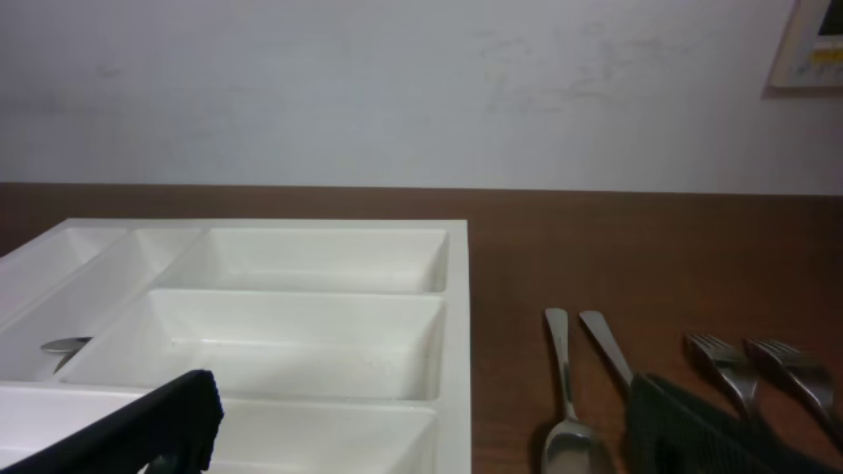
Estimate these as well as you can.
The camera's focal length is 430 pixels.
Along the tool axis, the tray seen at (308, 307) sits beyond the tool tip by 21 cm.
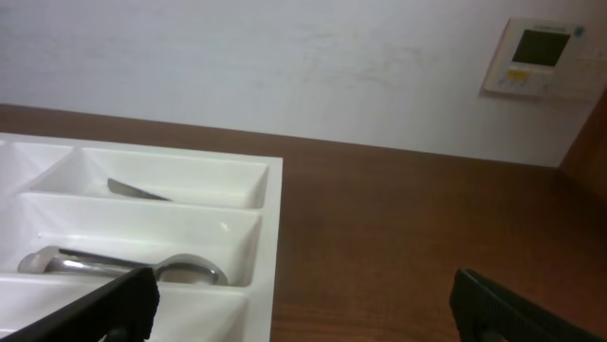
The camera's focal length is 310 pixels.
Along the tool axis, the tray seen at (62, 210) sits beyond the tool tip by 19 cm.
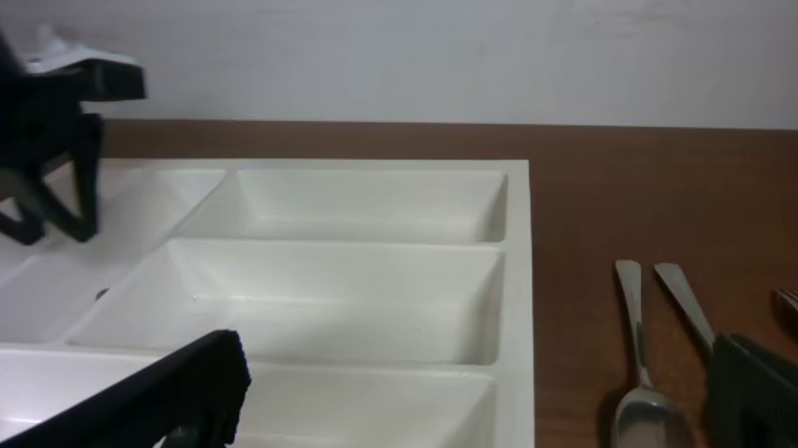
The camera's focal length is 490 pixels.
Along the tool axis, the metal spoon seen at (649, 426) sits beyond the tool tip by 11 cm.
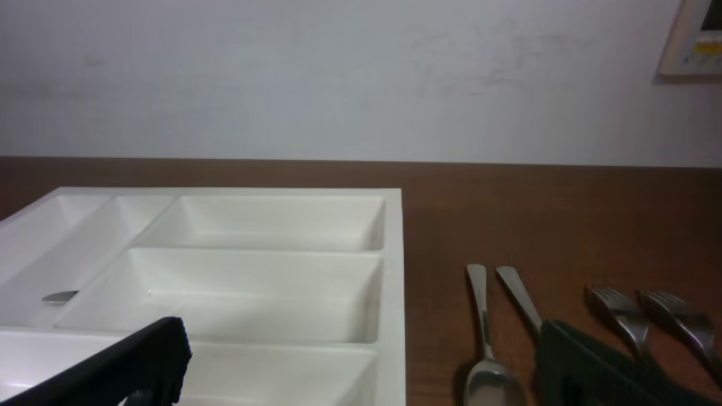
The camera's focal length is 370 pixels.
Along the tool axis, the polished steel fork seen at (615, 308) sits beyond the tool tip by 17 cm.
